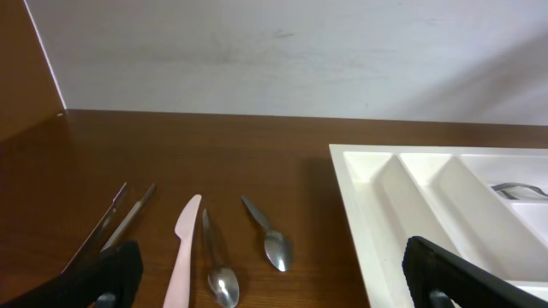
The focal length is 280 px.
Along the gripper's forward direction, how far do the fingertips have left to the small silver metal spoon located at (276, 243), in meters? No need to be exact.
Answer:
Around 0.15 m.
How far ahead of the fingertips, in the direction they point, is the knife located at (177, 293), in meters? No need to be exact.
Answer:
Around 0.10 m.
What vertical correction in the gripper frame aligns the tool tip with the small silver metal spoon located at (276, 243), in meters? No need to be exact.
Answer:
0.14 m down.
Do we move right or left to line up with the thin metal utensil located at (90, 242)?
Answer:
Left.
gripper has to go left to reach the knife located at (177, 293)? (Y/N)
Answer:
Y.
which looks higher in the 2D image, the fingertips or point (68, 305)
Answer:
The fingertips.
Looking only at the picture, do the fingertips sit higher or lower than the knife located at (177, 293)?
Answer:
Higher.
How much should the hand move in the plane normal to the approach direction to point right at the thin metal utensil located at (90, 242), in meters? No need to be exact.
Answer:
0.21 m left and 0.15 m down.
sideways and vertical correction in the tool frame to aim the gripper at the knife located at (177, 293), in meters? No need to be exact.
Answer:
0.09 m left and 0.16 m down.
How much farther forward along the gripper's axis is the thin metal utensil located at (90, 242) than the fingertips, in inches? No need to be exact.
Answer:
Around 6 in.
